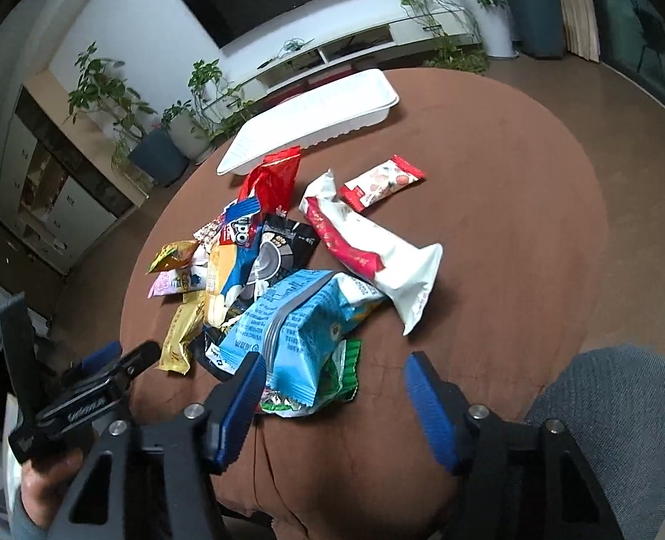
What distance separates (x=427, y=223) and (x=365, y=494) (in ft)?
0.625

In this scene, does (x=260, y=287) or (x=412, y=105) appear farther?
(x=412, y=105)

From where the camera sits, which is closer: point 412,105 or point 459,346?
point 459,346

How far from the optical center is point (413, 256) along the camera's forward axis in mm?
155

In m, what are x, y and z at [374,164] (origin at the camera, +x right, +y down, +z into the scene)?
(0.044, -0.111, 0.277)

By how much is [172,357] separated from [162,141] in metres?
2.519

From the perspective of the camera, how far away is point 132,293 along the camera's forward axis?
39.8 cm

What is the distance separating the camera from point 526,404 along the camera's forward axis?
0.109m

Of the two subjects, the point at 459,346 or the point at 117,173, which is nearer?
the point at 459,346

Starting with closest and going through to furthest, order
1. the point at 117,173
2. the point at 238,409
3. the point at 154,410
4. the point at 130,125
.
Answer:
the point at 238,409
the point at 154,410
the point at 130,125
the point at 117,173

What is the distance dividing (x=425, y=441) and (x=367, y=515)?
0.180 feet

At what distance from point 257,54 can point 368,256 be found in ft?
7.829

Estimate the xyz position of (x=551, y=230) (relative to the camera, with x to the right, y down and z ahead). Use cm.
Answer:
(15.8, -3.1, 15.5)

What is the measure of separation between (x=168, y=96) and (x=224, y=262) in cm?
256.7

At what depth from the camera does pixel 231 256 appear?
0.722 feet

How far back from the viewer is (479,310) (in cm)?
15.2

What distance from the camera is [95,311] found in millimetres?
1878

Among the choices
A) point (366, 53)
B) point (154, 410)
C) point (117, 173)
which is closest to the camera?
point (154, 410)

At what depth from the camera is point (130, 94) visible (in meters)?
1.650

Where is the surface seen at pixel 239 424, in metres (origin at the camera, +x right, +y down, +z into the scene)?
(-0.030, 0.048, 0.075)

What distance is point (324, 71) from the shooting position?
1729mm

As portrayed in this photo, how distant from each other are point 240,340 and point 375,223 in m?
0.141

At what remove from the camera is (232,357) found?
15.3cm
